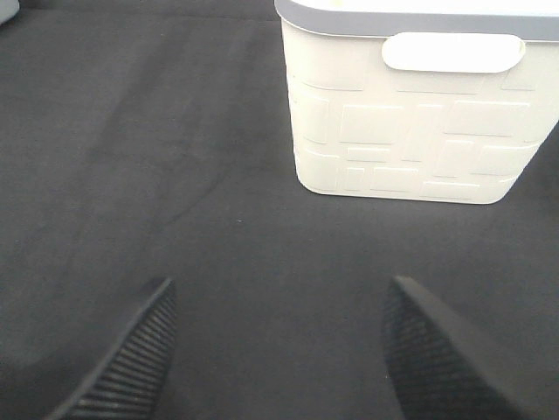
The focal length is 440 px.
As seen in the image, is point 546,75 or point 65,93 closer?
point 546,75

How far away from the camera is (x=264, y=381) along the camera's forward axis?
0.28 meters

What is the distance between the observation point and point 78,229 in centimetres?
37.0

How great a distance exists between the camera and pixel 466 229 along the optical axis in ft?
1.26

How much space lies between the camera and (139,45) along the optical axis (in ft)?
1.98

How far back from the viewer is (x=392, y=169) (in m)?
0.36

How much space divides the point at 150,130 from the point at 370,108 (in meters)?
0.26

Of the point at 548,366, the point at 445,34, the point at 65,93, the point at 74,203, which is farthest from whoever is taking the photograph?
the point at 65,93

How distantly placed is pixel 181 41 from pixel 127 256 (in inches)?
14.68

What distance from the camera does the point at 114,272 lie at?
341 mm

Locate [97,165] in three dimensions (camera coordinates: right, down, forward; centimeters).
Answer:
(-17.7, -2.8, 42.7)

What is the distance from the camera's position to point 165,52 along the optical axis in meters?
0.59

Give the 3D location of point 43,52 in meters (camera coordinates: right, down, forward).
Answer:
(-0.311, -0.188, 0.582)

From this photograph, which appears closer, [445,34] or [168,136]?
[445,34]

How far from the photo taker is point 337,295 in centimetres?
33.3

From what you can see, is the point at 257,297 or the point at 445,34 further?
the point at 257,297

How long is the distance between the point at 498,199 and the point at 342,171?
5.57 inches

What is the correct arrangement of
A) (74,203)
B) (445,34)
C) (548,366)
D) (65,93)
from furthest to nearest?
(65,93) > (74,203) > (548,366) > (445,34)

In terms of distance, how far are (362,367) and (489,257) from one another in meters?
0.15

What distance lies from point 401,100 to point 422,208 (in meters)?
0.14

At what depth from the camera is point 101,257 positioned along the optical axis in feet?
1.15

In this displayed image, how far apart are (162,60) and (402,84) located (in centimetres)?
39.2

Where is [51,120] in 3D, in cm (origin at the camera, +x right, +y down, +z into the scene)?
(-24.6, -8.0, 47.6)
